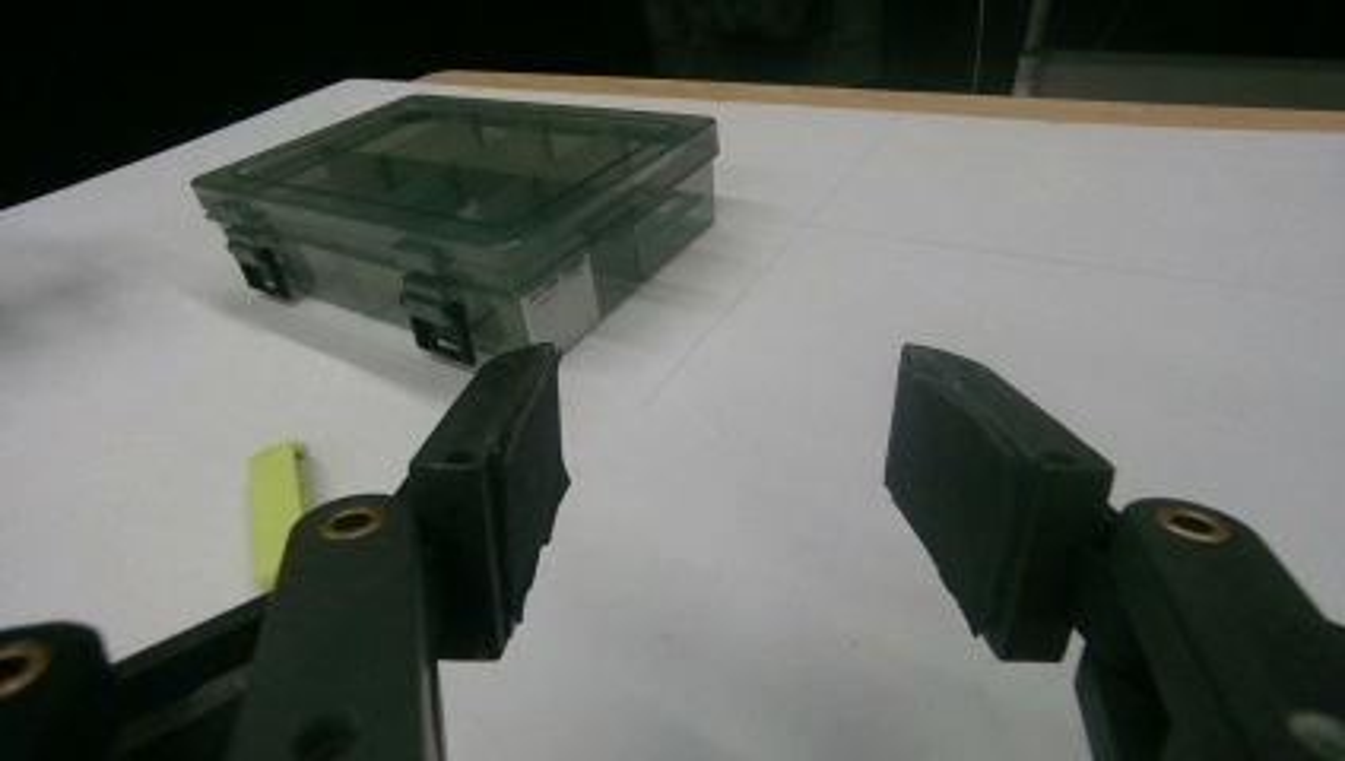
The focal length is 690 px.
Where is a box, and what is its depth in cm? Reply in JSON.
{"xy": [372, 229], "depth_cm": 24.1}
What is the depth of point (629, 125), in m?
0.31
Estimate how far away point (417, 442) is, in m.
0.22
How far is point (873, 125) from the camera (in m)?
0.40
